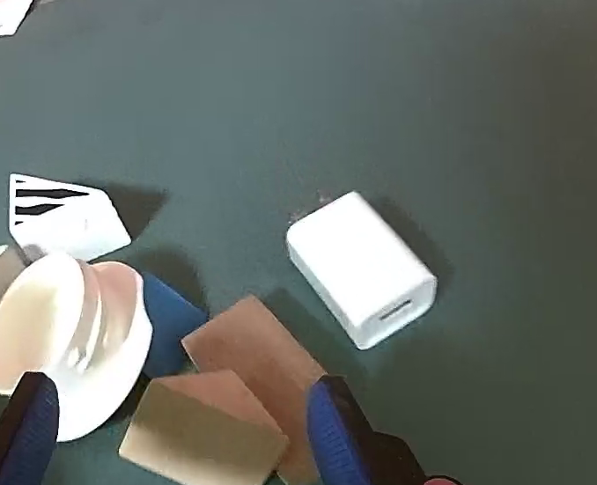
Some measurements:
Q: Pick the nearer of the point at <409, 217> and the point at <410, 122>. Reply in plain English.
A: Looks like the point at <409, 217>.
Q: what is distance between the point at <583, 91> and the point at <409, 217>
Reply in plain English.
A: Close to 12 centimetres.
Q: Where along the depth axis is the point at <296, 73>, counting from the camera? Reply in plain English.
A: The camera is 28 centimetres from the point at <296, 73>.
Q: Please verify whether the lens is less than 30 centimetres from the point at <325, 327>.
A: yes
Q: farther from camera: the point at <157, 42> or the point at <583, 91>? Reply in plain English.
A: That would be the point at <157, 42>.
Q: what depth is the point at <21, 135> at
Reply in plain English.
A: Somewhere near 30 centimetres.
